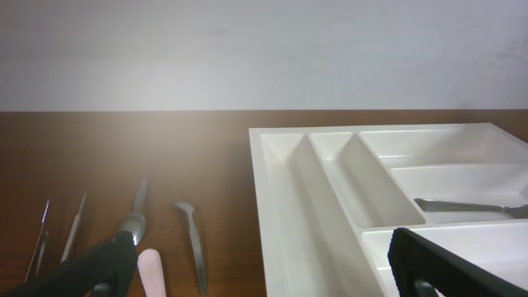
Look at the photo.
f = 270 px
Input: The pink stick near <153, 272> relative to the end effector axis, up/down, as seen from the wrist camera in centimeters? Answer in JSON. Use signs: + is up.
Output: {"up_cm": -15.5}
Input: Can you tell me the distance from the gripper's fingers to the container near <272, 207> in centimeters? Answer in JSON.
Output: {"estimate_cm": 19.2}
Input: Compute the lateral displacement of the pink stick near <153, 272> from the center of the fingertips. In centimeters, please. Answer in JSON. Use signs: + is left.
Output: {"left_cm": 11.1}
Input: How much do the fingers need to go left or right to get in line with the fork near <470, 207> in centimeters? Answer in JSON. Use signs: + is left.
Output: {"left_cm": -27.4}
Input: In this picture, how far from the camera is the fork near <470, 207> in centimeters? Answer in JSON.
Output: {"estimate_cm": 35.2}
